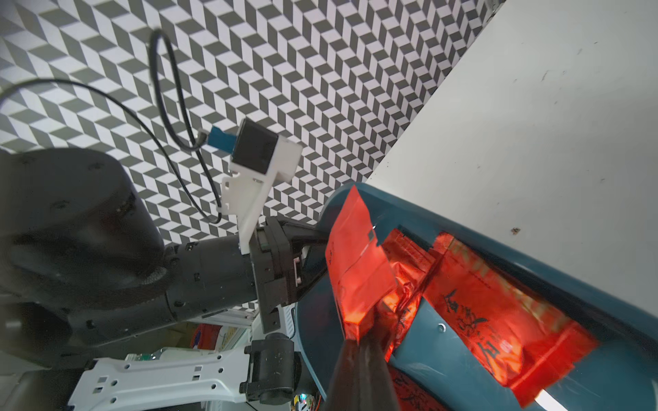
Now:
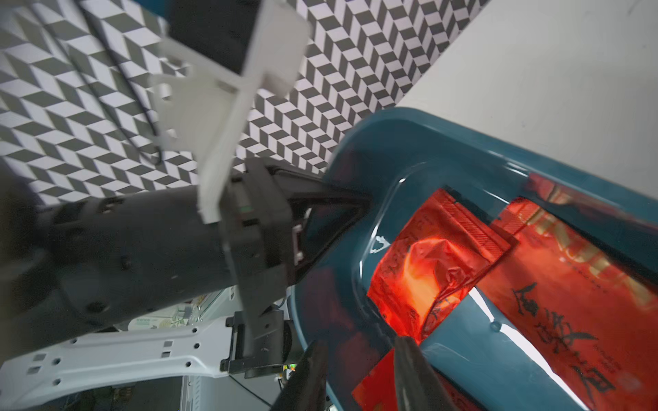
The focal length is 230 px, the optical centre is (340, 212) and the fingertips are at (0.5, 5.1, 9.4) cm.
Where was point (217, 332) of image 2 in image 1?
[238, 359]
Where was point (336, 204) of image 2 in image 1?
[324, 244]
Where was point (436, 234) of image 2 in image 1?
[392, 258]
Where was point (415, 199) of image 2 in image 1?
[381, 237]
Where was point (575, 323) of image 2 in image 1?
[476, 312]
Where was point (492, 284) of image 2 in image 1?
[432, 293]
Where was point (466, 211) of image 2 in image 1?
[411, 241]
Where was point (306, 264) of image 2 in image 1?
[304, 286]
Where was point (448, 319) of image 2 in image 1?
[412, 326]
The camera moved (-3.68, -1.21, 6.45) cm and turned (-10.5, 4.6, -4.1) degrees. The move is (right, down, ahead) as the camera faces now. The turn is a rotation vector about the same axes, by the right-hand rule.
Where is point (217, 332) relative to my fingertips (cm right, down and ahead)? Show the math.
Same point in image 1: (238, 359)
Lens distortion: small, but non-square pixels can throw off triangulation
Depth ~ 29.1 cm
Right of the camera ~ -15.6 cm
Down from the camera ~ 14.2 cm
Offset = (right, down, depth) - fingertips = (-15.6, 14.2, 29.1) - (0.5, 5.1, 9.4) = (-16.1, 9.1, 19.7) cm
Between the fingers? no
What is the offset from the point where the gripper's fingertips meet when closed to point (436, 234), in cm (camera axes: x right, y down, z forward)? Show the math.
Same point in image 1: (392, 258)
Lens distortion: small
Without the rotation = (392, 258) rotated by (10.5, -4.6, 4.1) degrees = (370, 218)
Disparity in x = 370 - 436 = -66 px
Pixels from centre = 370 - 340 = 30 px
Depth = (focal length * move right - pixels from centre * move ahead) / disparity = (230 * (-3.68) - 30 * 6.45) / (-66) = (-846.4 - 193.5) / (-66) = -1039.9 / (-66) = 15.8 cm
Right of the camera = (x - centre x) * depth / focal length = (436 - 340) * 15.8 / 230 = 6.6 cm
Down from the camera = (y - centre y) * depth / focal length = (234 - 212) * 15.8 / 230 = 1.5 cm
Offset = (right, down, depth) - fingertips = (6.6, 1.5, 15.8) - (0.5, 5.1, 9.4) = (6.1, -3.6, 6.4) cm
Between the fingers? no
